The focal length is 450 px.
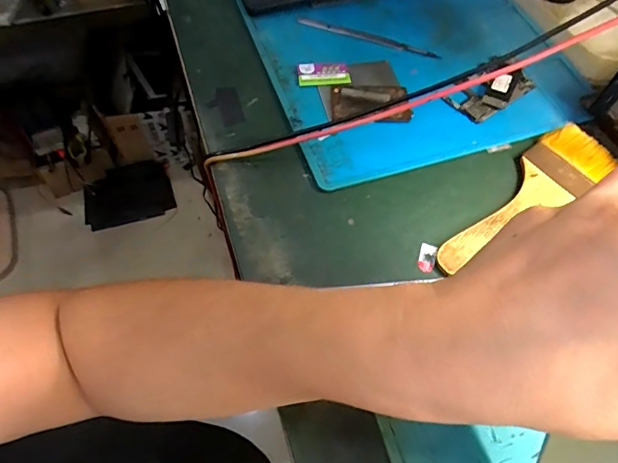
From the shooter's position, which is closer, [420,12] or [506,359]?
[506,359]

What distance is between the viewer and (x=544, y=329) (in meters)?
0.141

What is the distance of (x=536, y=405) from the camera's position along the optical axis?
5.53 inches

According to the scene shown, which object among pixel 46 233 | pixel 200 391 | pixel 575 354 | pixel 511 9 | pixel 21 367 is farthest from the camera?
pixel 46 233

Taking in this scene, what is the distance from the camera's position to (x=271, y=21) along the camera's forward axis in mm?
408

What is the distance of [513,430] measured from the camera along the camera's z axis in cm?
23.4

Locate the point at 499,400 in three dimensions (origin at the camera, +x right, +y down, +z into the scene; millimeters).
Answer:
(61, 54, 143)

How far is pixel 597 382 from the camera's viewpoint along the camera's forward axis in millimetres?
134

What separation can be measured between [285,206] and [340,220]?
0.038m

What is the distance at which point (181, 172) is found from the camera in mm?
1224

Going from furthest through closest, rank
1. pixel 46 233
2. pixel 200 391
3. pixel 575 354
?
pixel 46 233
pixel 200 391
pixel 575 354

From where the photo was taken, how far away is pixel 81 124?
113.5cm

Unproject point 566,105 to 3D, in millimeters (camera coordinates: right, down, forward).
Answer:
(204, -100, 354)

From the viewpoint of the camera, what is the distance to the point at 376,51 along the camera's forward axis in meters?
0.380

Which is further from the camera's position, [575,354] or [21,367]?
[21,367]

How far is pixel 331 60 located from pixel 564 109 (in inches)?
7.42

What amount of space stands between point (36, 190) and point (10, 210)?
91 millimetres

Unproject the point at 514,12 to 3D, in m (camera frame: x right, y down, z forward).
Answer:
(0.190, -0.203, 0.414)

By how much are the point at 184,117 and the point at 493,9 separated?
0.804 m

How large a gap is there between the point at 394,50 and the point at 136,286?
0.940 feet

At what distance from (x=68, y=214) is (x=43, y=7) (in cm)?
51.6

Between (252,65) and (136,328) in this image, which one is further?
(252,65)

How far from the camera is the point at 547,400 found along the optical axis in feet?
0.456
